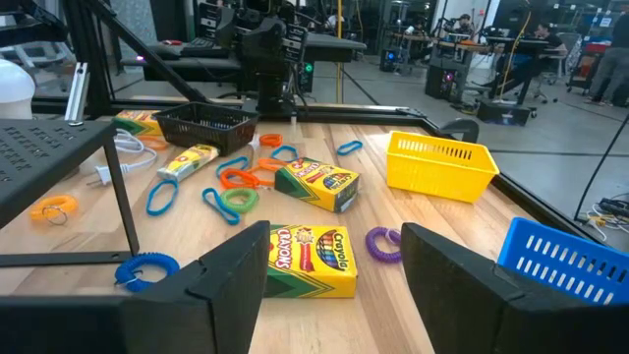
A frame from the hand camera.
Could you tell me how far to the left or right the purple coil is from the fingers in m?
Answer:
right 0.065
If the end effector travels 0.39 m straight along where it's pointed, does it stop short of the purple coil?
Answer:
no
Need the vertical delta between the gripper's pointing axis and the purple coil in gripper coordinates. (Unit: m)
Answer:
down 0.136
